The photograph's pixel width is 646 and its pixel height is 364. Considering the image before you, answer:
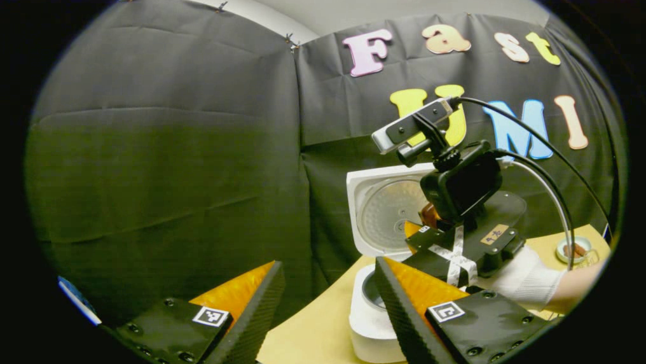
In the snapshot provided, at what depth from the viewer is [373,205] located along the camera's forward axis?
0.463m

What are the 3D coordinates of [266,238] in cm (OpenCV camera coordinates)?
(-25.7, 29.0, 86.2)

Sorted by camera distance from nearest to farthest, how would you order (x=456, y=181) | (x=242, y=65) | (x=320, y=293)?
(x=456, y=181)
(x=242, y=65)
(x=320, y=293)

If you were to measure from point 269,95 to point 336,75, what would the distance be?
0.401 m

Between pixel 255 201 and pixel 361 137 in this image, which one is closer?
pixel 255 201

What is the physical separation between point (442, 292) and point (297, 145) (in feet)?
3.479

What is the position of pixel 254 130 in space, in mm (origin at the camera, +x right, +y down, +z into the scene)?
(-320, -266, 873)

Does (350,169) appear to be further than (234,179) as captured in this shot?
Yes

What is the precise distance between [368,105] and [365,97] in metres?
0.057

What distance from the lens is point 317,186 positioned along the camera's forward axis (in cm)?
107.3

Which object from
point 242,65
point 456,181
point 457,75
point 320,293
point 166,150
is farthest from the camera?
point 320,293

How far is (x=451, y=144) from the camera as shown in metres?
0.757

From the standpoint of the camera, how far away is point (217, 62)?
0.703 metres

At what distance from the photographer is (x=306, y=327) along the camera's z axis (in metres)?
0.398

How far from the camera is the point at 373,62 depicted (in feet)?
2.957

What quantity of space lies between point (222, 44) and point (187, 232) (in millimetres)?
993

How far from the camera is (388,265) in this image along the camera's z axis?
13.2 centimetres

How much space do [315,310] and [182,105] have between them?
3.010ft

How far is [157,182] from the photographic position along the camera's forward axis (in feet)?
1.723

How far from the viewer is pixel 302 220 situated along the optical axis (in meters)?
1.040

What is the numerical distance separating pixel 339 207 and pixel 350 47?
1068 mm

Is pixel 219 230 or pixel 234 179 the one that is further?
pixel 234 179

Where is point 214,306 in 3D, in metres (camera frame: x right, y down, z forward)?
(-0.058, 0.077, 0.078)
